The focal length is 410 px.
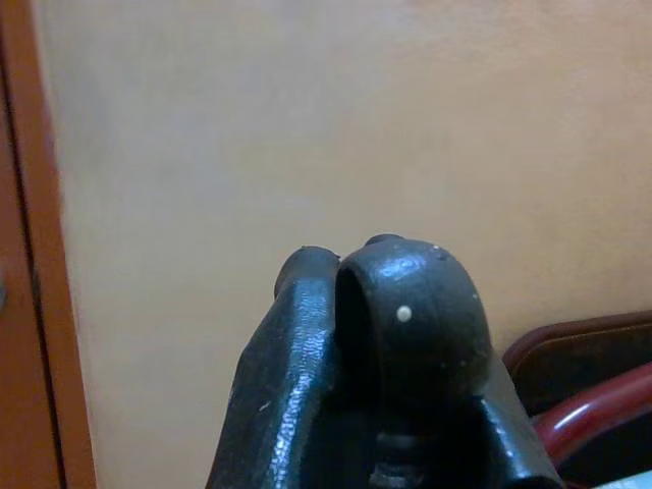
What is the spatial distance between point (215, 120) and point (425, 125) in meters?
0.255

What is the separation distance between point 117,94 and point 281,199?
210mm

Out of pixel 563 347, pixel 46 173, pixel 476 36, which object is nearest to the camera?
pixel 46 173

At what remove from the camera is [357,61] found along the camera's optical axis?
1.599 feet

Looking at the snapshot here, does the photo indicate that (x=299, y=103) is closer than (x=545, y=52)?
Yes

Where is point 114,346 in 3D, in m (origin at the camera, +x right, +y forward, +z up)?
(-0.256, 0.482, -0.129)

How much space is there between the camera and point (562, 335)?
59.4 cm

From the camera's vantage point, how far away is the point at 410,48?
501 mm

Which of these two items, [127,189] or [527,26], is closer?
[127,189]

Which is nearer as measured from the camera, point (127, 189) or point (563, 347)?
point (127, 189)

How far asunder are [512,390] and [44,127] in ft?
1.689

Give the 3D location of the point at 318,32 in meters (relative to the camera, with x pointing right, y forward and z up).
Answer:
(-0.014, 0.474, 0.239)

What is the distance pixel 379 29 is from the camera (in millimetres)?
490

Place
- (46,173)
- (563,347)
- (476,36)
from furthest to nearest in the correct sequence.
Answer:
1. (563,347)
2. (476,36)
3. (46,173)

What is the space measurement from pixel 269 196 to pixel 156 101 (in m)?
0.161

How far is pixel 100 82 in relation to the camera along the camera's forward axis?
1.434 ft

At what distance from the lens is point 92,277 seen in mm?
467

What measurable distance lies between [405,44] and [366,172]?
0.163 metres

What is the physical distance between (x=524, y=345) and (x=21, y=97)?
27.00 inches

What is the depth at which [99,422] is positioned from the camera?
19.44 inches

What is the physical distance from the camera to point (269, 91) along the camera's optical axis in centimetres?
47.0

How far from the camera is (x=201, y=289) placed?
48.5 cm

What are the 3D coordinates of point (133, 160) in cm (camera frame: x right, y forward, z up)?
(-21.9, 45.4, 8.6)
